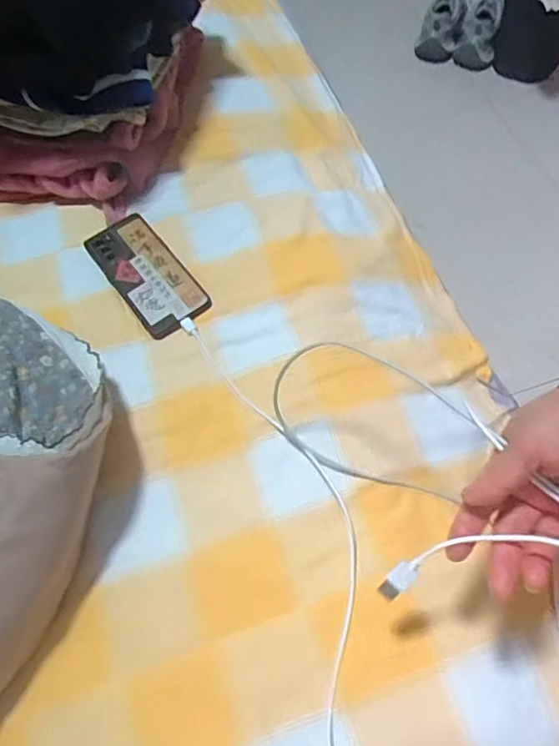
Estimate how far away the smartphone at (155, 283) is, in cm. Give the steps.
Edges: (105, 228), (181, 327)
True size across the line of sight ≈ 13.5 cm
Size in the image = √((181 − 105)² + (327 − 228)²) = 125 px
Focal length ≈ 540 px
Distance = focal length × true size / size in the image = 540 × 13.5 / 125 = 58.3 cm
